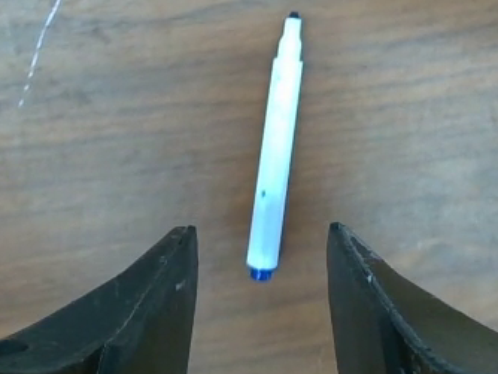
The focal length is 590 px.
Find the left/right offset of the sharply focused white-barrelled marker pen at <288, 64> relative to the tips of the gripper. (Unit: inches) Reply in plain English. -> I need to move sideways to line up with the sharply focused white-barrelled marker pen at <288, 64>, and the move is 0.3in right.
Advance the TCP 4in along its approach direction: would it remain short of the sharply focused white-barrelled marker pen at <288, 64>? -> no
